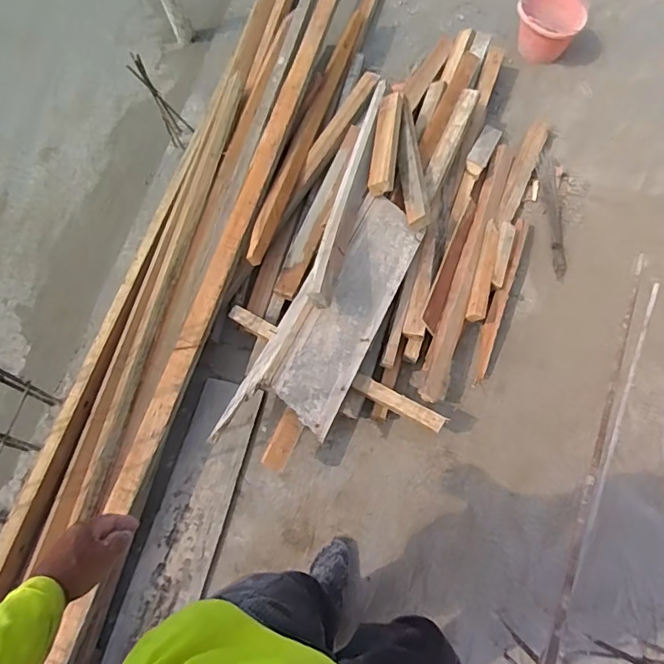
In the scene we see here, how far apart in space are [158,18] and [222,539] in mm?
2208

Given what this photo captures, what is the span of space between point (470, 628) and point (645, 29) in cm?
234.5

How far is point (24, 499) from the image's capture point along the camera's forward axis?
1277 millimetres

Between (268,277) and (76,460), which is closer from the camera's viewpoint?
(76,460)

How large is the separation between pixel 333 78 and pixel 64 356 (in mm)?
1356

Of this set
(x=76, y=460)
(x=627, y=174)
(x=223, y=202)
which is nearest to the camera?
(x=76, y=460)

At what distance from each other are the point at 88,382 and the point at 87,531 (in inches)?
35.45

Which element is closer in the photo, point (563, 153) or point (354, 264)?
point (354, 264)

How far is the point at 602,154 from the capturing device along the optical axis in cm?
174.6

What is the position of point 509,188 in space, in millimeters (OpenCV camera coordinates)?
(585, -473, 1616)

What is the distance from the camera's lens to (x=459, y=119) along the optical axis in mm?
1583

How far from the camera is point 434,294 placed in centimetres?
138.7

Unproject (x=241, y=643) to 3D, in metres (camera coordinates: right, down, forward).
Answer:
(-0.087, 0.301, 0.489)

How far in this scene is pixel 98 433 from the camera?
1.34 metres

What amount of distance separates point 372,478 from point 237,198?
907 mm

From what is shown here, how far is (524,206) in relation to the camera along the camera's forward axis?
5.294ft

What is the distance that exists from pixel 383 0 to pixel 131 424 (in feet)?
6.52

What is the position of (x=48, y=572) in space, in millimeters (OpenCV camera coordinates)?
(-288, 245, 519)

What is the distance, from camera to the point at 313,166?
160.2 cm

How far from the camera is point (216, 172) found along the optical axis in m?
1.56

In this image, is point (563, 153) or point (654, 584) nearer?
point (654, 584)

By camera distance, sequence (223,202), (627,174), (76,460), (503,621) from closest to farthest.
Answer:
1. (503,621)
2. (76,460)
3. (223,202)
4. (627,174)

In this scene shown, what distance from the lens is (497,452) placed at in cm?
138.6
